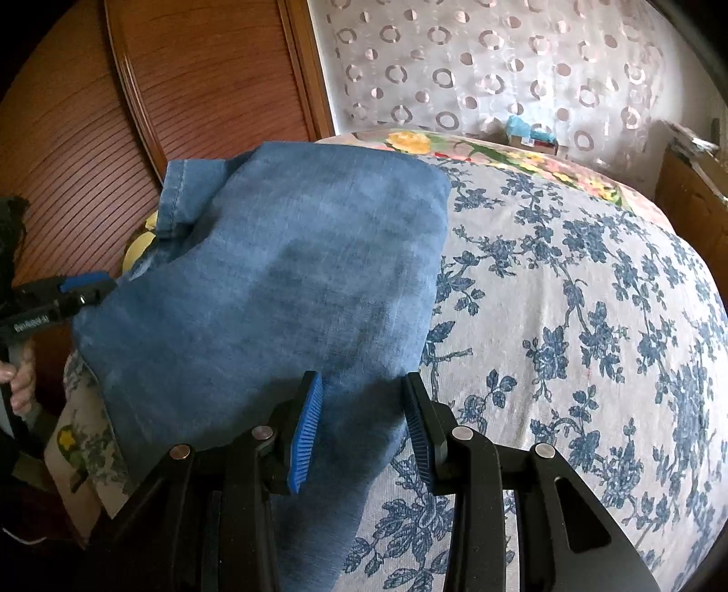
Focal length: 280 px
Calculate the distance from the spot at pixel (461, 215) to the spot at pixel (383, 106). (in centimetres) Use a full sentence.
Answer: The distance separating the spot at pixel (461, 215) and the spot at pixel (383, 106) is roughly 197.0 cm.
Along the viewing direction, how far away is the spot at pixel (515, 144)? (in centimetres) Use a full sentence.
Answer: Seen from the camera, the spot at pixel (515, 144) lies at a depth of 131.8 cm.
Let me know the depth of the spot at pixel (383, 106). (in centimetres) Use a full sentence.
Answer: The image puts the spot at pixel (383, 106) at a depth of 165.2 cm.
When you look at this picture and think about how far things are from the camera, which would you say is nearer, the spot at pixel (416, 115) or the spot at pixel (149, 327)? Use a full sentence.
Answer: The spot at pixel (416, 115) and the spot at pixel (149, 327) differ in depth, and the closer of them is the spot at pixel (149, 327).
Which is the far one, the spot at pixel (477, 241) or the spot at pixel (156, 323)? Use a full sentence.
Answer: Out of the spot at pixel (477, 241) and the spot at pixel (156, 323), the one further from the camera is the spot at pixel (477, 241).
